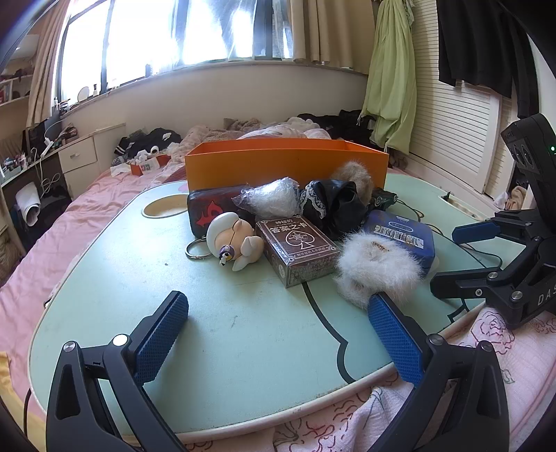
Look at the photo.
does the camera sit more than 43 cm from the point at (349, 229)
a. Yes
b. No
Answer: b.
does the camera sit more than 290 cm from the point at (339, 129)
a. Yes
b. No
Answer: b.
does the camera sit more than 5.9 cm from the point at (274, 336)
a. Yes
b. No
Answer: a.
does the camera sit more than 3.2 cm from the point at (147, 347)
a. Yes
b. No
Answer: a.
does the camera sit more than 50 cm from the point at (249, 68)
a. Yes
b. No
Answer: a.
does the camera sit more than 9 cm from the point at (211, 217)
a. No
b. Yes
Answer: b.
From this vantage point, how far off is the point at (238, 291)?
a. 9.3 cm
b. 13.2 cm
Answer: b.
